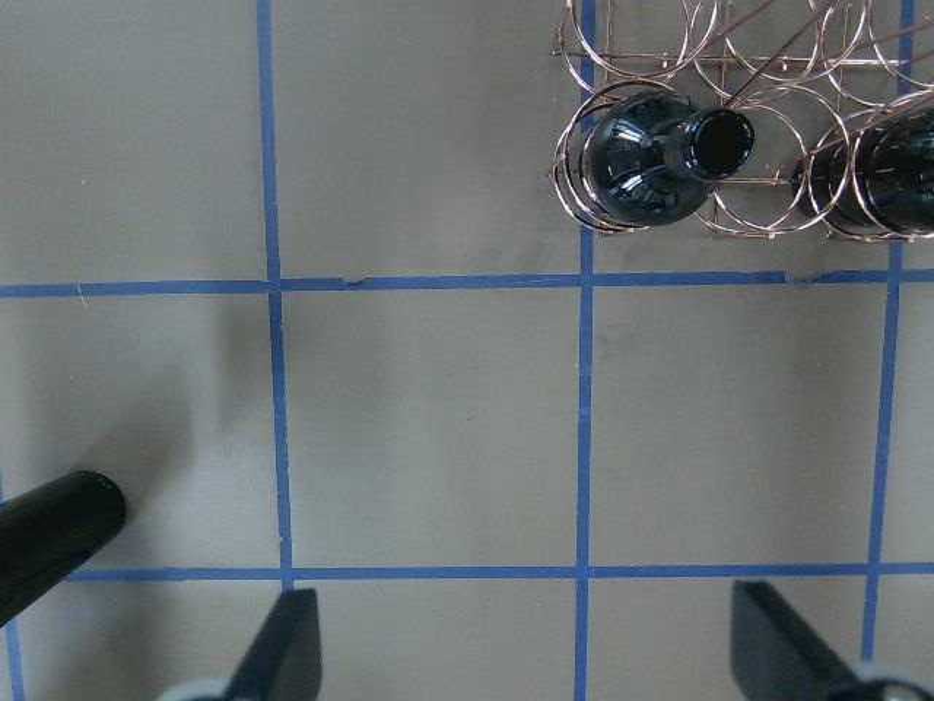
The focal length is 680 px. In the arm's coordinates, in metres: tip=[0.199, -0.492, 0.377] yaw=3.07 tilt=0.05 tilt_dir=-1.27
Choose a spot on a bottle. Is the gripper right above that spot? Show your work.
Bottle: at (657, 154)
Spot straight below the gripper: (495, 390)
Error right in the picture: about 0.078 m
Error up in the picture: about 0.140 m
Picture right, in the arm's axes = (cos(yaw), sin(yaw)) = (cos(3.07), sin(3.07)) = (-0.997, 0.072)
Picture up, in the arm's axes = (-sin(yaw), cos(yaw)) = (-0.072, -0.997)
Move = error right * picture right + error up * picture up = 0.078 * (-0.997, 0.072) + 0.140 * (-0.072, -0.997) = (-0.088, -0.134) m
Target = tip + move = (0.199, -0.492) + (-0.088, -0.134) = (0.111, -0.626) m
Length of the move = sqrt((-0.088)^2 + (-0.134)^2) = 0.160 m
Lined up (within 0.02 m)? 0.160 >= 0.02, so no
